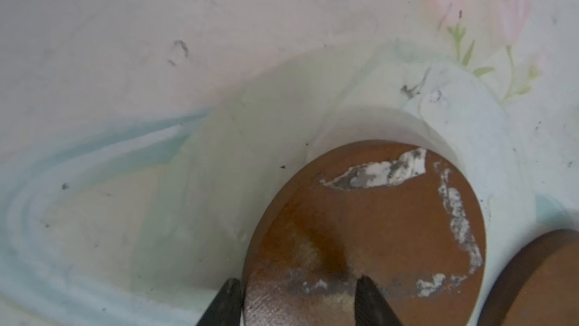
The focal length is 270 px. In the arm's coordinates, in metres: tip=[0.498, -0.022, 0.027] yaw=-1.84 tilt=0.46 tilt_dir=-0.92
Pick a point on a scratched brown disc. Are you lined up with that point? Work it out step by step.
Scratched brown disc: pixel (377, 211)
Going straight down, the gripper lands at: (296, 294)
Offset right in the image ≈ 0.031 m
Offset up in the image ≈ 0.025 m
Image right, in the arm's axes = (cos(yaw), sin(yaw)) = (cos(-1.84), sin(-1.84)) = (-0.266, -0.964)
Image up, in the arm's axes = (-sin(yaw), cos(yaw)) = (0.964, -0.266)
Move = offset right * image right + offset up * image up = 0.031 * (-0.266, -0.964) + 0.025 * (0.964, -0.266) = (0.016, -0.037) m
Goal = tip + move = (0.498, -0.022) + (0.016, -0.037) = (0.514, -0.059) m
Length of the move = sqrt(0.016^2 + (-0.037)^2) = 0.040 m
Lined up (within 0.02 m)? 0.040 >= 0.02, so no
